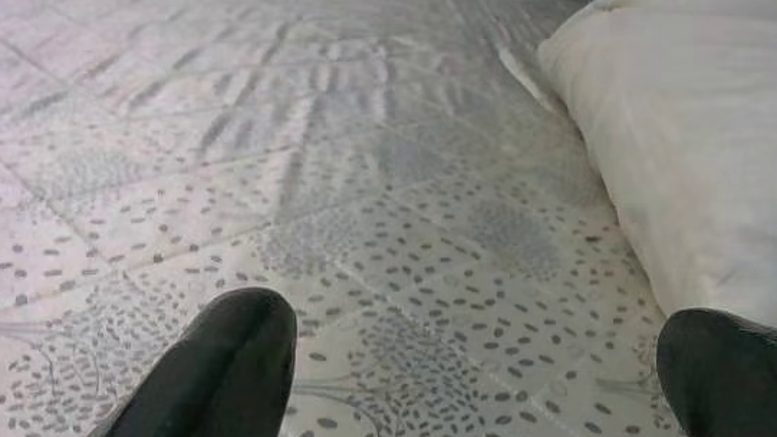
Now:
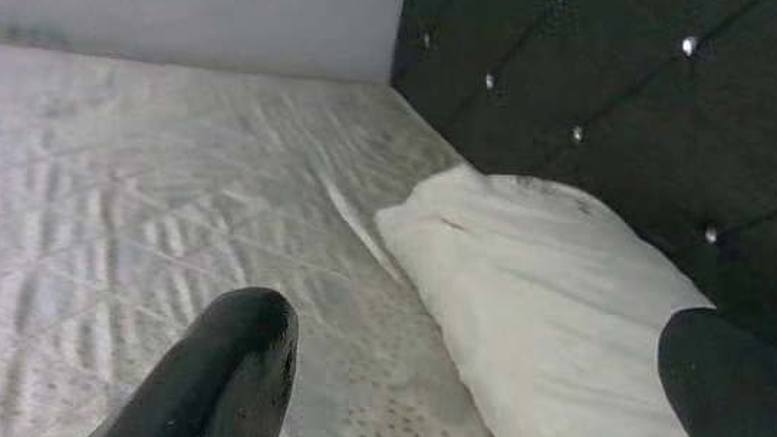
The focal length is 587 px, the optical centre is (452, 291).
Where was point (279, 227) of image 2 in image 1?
[437, 60]
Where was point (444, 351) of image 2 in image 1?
[585, 157]
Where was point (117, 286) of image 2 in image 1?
[266, 64]
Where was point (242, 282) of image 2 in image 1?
[382, 79]
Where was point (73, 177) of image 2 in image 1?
[265, 13]
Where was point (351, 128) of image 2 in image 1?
[541, 22]
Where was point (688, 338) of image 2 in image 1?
on the gripper
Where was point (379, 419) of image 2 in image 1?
[486, 179]
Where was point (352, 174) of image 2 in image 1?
[530, 44]
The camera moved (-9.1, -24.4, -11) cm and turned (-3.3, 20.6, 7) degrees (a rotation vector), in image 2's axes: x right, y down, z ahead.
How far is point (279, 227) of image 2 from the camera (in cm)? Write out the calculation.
In image 1: (437, 60)
Lens distortion: small
Corrected for the turn = (437, 60) rotated by (3.3, -20.6, -7) degrees = (176, 15)
Shift in y = 15 - 227 = -212 px
Pixels from centre = 15 - 291 = -276 px
Depth = (focal length · move down - pixels from centre · move ahead) / shift = (587 · (-24.4) - (-276) · (-11)) / (-212) = (-14322.8 - 3036) / (-212) = -17358.8 / (-212) = 81.9 cm
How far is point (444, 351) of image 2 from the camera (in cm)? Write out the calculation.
In image 1: (585, 157)
Lens distortion: small
Corrected for the turn = (585, 157) rotated by (3.3, -20.6, -7) degrees = (353, 120)
Shift in y = 120 - 351 = -231 px
Pixels from centre = 120 - 291 = -171 px
Depth = (focal length · move down - pixels from centre · move ahead) / shift = (587 · (-24.4) - (-171) · (-11)) / (-231) = (-14322.8 - 1881) / (-231) = -16203.8 / (-231) = 70.1 cm
